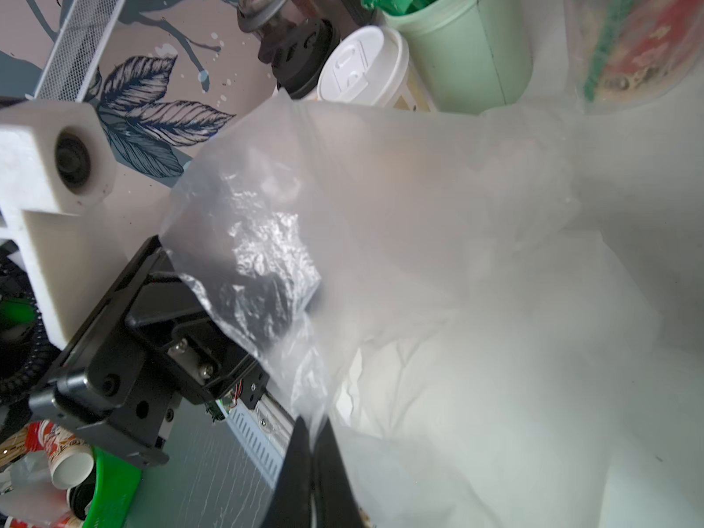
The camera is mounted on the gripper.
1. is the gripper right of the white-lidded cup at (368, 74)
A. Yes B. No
B. No
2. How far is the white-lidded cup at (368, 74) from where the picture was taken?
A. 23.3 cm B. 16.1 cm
A. 23.3 cm
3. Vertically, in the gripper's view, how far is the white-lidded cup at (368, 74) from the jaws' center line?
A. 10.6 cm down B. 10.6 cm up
B. 10.6 cm up
